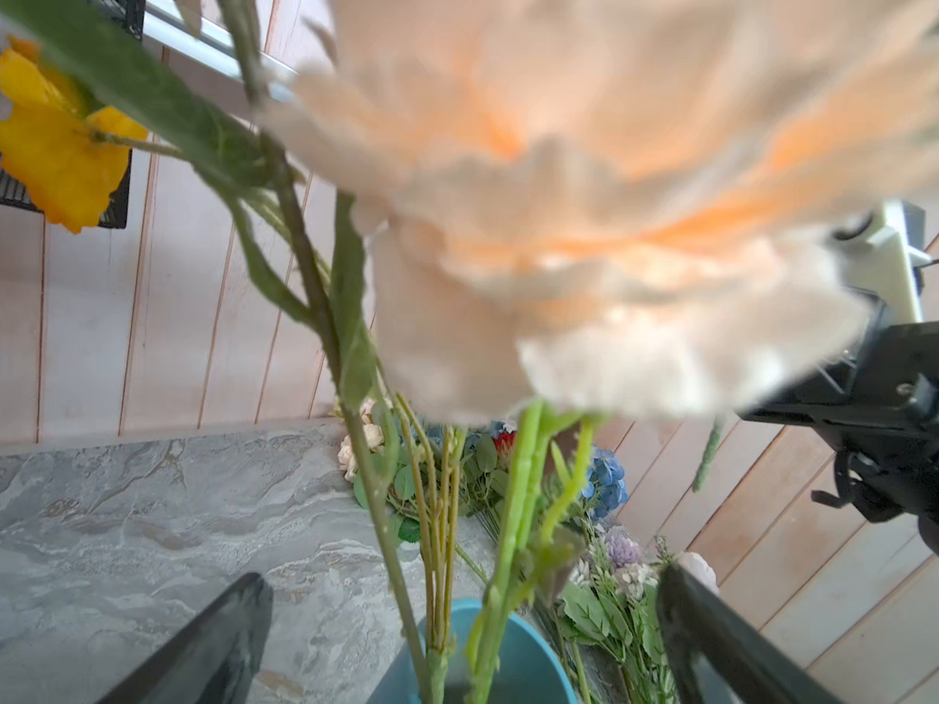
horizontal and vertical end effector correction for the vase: 3.2cm to the right; 10.0cm down
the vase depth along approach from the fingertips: 3.2cm
